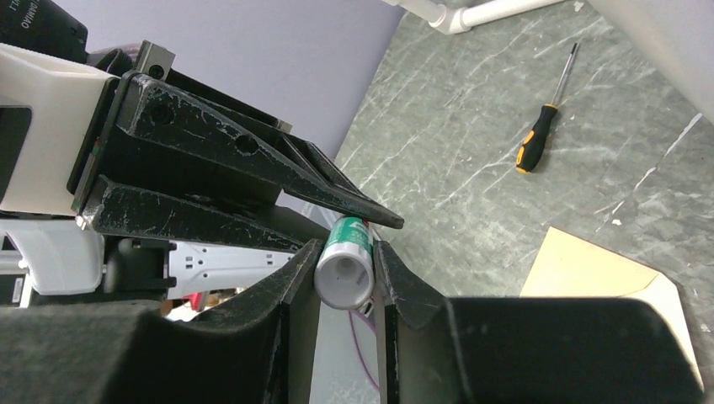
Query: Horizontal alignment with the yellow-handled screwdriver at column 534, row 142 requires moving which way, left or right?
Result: right
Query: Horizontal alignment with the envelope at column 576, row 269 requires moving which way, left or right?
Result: right
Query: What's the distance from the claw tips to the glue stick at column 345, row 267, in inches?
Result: about 1.3 inches
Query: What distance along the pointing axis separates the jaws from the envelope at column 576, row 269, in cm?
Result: about 11.8 centimetres
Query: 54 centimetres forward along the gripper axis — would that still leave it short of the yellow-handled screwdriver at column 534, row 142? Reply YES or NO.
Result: NO
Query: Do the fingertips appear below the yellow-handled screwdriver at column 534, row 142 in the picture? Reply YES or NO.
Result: YES
